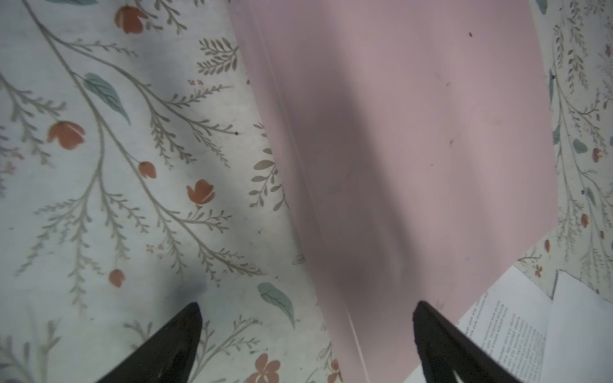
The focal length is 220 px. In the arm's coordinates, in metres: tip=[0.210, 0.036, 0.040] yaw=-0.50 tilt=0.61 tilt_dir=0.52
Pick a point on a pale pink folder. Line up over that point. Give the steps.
Pale pink folder: pixel (401, 91)
Going straight down, the gripper lands at: (286, 290)
Gap right in the picture ~ 0.068 m
Gap up in the picture ~ 0.111 m
Picture right, in the arm's axes = (cos(yaw), sin(yaw)) = (cos(-0.50), sin(-0.50)) = (0.878, -0.479)
Picture up, in the arm's axes = (-sin(yaw), cos(yaw)) = (0.479, 0.878)
Move = gap right * picture right + gap up * picture up = 0.068 * (0.878, -0.479) + 0.111 * (0.479, 0.878) = (0.113, 0.065) m
Goal = tip + move = (0.210, 0.036) + (0.113, 0.065) = (0.323, 0.101) m
Length of the move = sqrt(0.113**2 + 0.065**2) = 0.130 m
Already lined up (within 0.02 m)? 0.130 >= 0.02, so no
